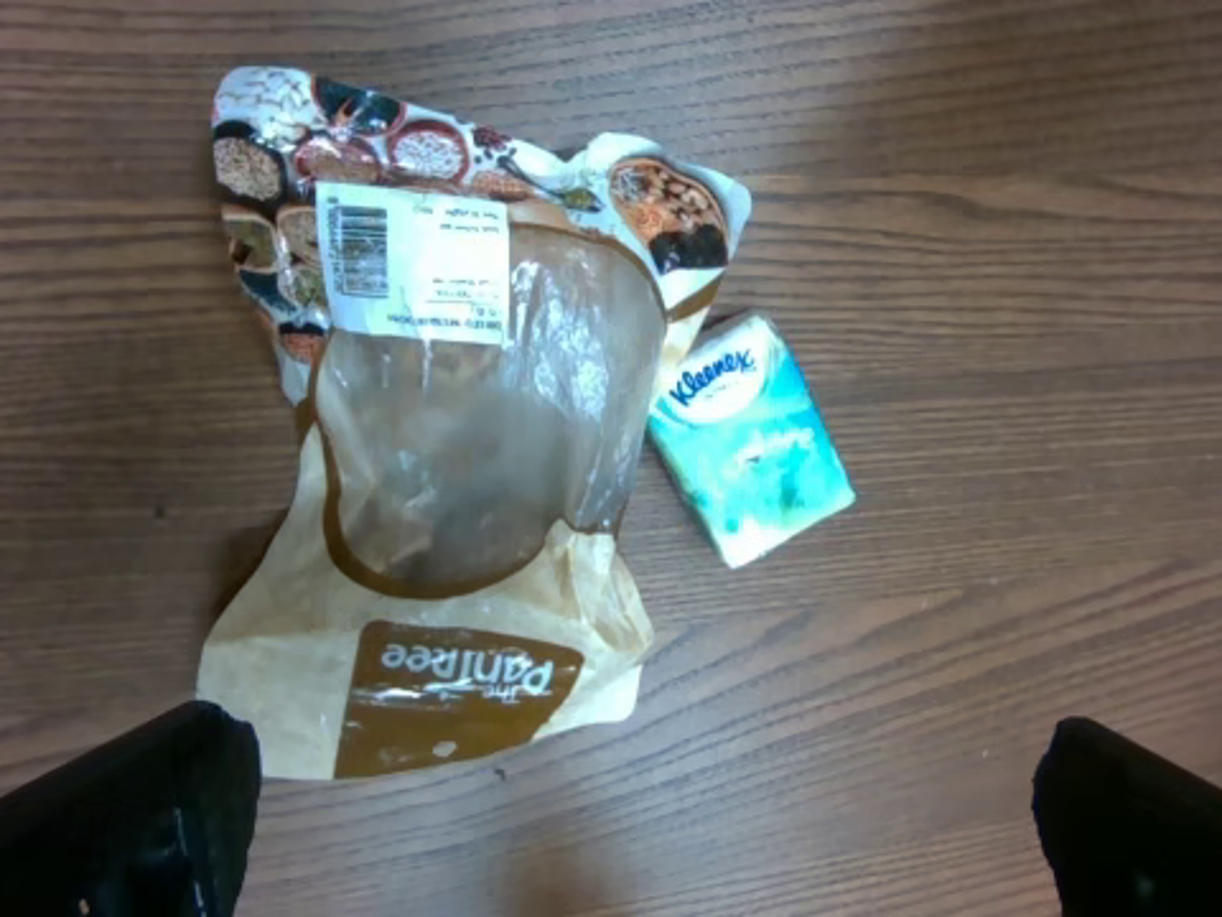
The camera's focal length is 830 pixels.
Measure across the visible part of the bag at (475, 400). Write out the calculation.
Actual size ~ 20.0 cm
Endpoints: (466, 757), (483, 129)
Apparent size = sqrt((483 - 466)**2 + (757 - 129)**2) = 628 px
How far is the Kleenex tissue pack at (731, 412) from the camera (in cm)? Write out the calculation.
Actual size ~ 7.4 cm
Endpoints: (695, 344), (795, 533)
Apparent size = sqrt((795 - 695)**2 + (533 - 344)**2) = 214 px
Distance from the camera = focal length * actual size / apparent size = 830 * 7.4 / 214 = 28.7 cm
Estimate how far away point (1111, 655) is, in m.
0.38
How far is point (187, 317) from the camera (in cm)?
25.5
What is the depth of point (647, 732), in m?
0.33
